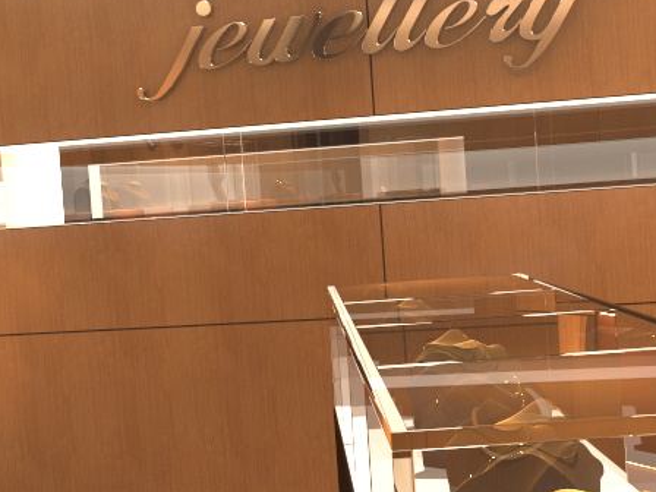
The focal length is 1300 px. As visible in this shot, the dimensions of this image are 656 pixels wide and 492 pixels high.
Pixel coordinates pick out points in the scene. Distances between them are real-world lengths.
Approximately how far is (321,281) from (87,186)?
4.00 ft

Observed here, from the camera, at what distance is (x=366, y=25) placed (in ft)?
19.5

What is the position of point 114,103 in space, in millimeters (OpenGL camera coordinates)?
(-1011, 677, -6130)

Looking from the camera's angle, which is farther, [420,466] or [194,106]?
[194,106]

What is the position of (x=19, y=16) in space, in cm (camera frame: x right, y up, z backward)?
(-148, 110, -618)

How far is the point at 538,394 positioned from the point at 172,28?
4616 mm

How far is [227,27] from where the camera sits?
19.6 feet

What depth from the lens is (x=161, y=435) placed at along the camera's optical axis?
6.18 m

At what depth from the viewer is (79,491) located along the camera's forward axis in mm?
6254

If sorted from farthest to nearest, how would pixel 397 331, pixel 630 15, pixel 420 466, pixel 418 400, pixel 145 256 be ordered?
1. pixel 145 256
2. pixel 630 15
3. pixel 397 331
4. pixel 418 400
5. pixel 420 466

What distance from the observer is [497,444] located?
154 centimetres

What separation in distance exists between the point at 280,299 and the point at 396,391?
4229 millimetres

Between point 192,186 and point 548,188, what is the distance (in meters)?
1.64

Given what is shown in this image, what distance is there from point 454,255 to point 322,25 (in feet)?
3.97

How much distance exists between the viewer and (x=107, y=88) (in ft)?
20.1

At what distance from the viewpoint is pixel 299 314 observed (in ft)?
19.8

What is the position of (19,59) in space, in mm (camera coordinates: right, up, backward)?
(-1481, 897, -6193)

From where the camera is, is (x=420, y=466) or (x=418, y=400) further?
(x=418, y=400)

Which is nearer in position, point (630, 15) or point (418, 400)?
point (418, 400)

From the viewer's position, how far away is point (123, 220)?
6.16m

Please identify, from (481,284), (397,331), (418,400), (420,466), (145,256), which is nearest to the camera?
(420,466)

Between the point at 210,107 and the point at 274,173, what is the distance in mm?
434

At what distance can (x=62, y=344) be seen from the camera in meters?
6.23
